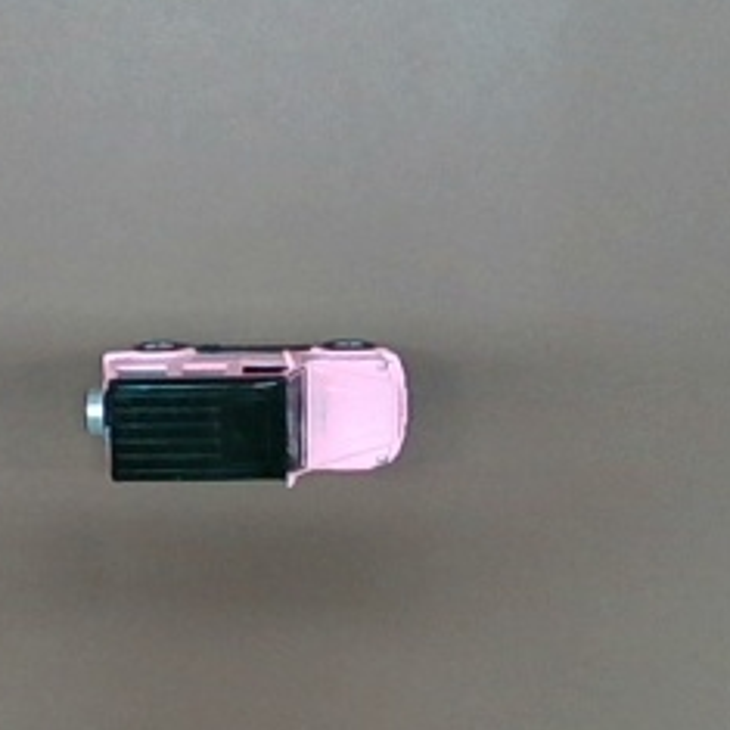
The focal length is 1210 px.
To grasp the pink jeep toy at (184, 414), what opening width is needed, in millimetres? 52
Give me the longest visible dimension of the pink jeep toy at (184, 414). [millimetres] 126
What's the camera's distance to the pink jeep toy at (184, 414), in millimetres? 468
